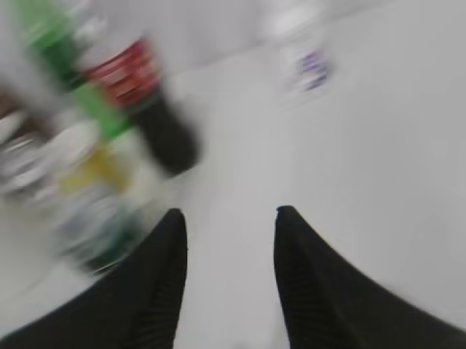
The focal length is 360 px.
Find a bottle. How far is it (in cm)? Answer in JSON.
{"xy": [119, 61], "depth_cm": 29.6}
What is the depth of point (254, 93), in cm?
40.5
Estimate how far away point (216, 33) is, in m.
0.479
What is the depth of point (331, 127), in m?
0.322
